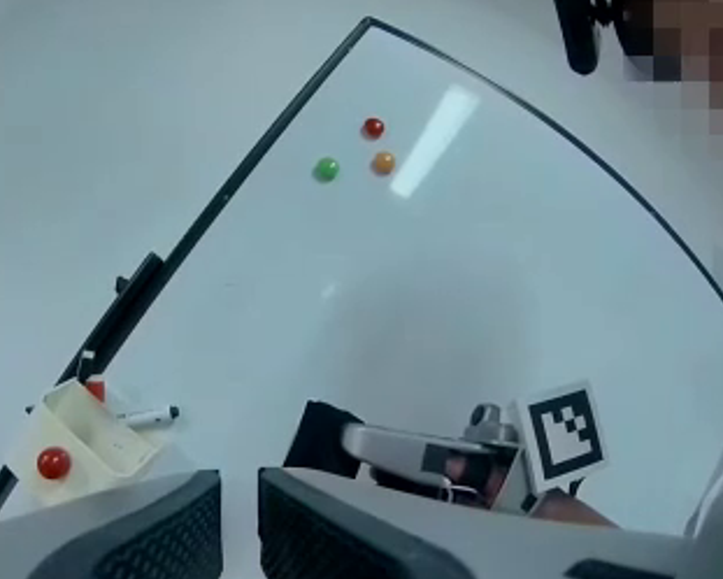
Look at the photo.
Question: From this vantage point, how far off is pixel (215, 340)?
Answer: From the viewpoint of this photo, pixel (215, 340) is 37.7 cm away.

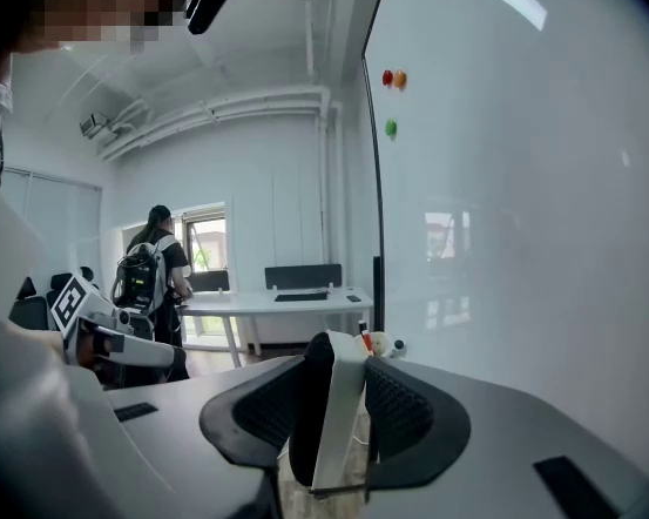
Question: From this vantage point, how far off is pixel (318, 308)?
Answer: From the viewpoint of this photo, pixel (318, 308) is 125.8 cm away.

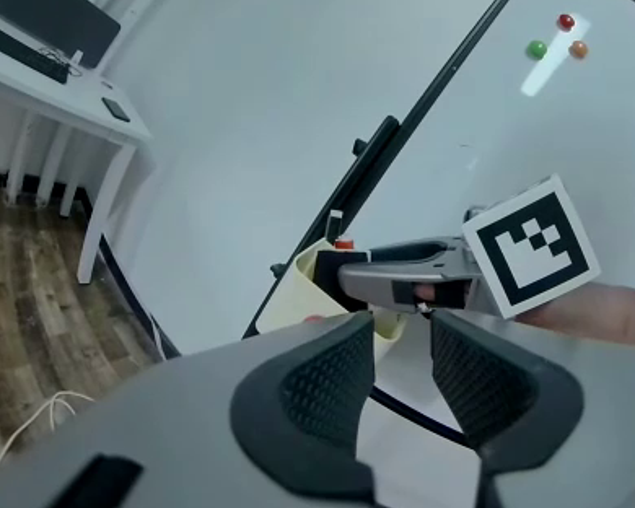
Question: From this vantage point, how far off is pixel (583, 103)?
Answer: From the viewpoint of this photo, pixel (583, 103) is 16.4 cm away.

